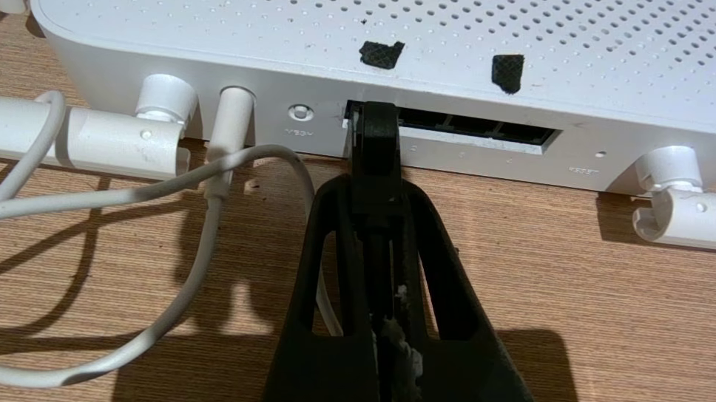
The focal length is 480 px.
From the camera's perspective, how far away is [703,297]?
0.13 metres

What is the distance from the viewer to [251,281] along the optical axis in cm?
11.6

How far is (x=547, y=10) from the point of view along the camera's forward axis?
128 mm

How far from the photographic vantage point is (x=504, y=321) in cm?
12.2

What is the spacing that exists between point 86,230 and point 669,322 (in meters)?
0.15

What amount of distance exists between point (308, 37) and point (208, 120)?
3.3cm

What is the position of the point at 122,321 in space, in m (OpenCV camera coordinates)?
(-0.055, 0.028, 0.107)

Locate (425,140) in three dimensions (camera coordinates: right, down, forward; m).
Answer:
(0.017, -0.015, 0.126)

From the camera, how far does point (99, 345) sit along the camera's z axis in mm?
104

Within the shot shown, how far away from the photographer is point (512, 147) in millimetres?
128

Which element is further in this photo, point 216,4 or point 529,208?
point 529,208

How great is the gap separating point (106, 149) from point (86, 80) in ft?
0.09

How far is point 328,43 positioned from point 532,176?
6.9cm

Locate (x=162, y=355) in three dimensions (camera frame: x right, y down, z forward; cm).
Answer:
(-4.4, 3.5, 10.5)

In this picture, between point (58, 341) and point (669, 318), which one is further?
point (669, 318)

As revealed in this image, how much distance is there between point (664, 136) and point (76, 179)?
0.15 metres

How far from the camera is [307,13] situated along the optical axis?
11.5 cm

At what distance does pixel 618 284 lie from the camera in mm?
132

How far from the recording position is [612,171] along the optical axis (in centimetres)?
13.4

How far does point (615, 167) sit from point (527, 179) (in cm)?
2.2
